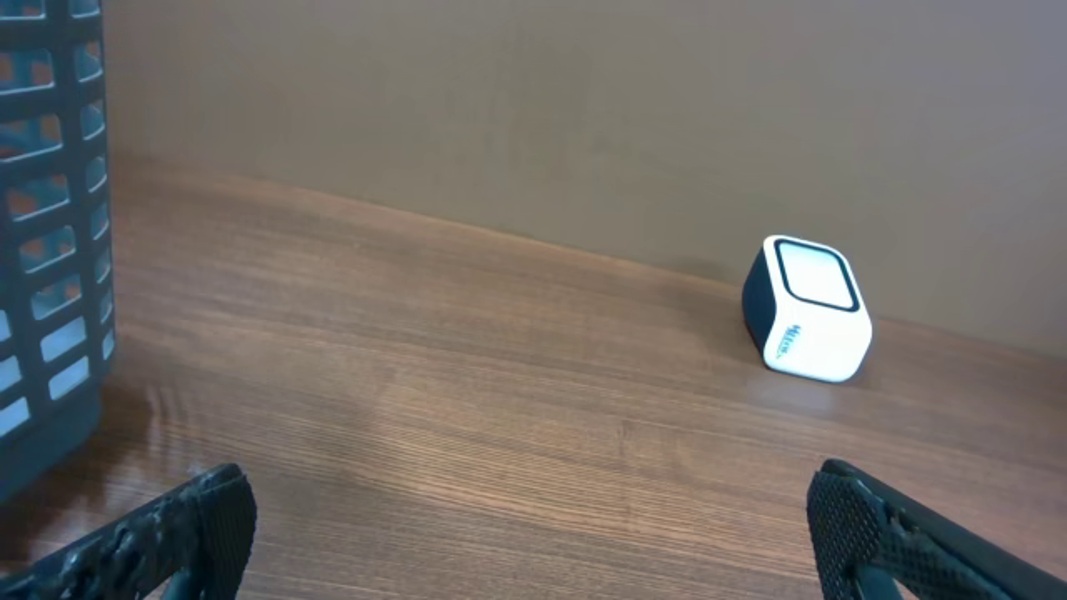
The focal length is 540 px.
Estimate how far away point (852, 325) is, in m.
0.46
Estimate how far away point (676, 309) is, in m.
0.54
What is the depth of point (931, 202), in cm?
57.4
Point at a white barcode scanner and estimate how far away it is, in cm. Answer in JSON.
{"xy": [802, 300], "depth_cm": 47.1}
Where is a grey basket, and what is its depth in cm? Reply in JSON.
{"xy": [57, 307], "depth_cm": 22.4}
